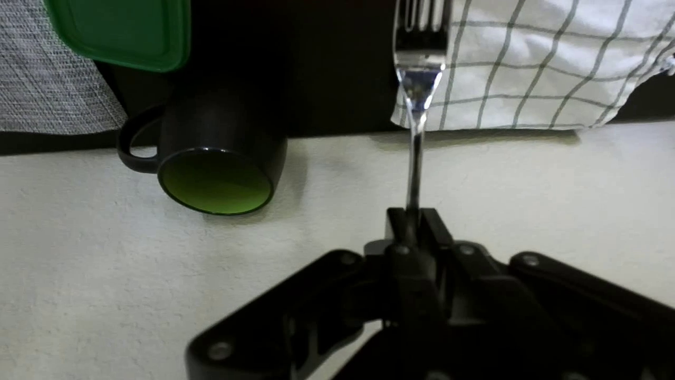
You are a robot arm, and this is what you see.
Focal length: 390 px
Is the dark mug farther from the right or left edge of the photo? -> Right
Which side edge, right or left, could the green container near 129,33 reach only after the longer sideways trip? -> Right
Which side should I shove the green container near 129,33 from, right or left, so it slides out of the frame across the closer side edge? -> Right
